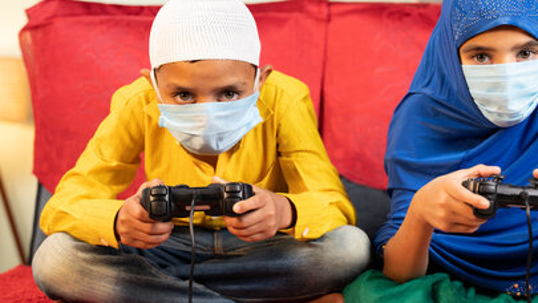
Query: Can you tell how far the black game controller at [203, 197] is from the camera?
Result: Around 4.3 ft.
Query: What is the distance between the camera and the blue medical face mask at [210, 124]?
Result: Around 4.6 ft.
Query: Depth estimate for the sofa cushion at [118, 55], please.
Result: Around 5.9 ft.
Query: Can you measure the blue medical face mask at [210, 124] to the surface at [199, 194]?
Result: Around 0.5 ft.
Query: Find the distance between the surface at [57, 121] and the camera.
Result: Around 5.7 ft.
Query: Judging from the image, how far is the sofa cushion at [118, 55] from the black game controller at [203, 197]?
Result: Around 2.0 ft.
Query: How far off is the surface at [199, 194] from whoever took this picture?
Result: Around 4.3 ft.
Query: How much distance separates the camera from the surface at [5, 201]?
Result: Around 6.5 ft.
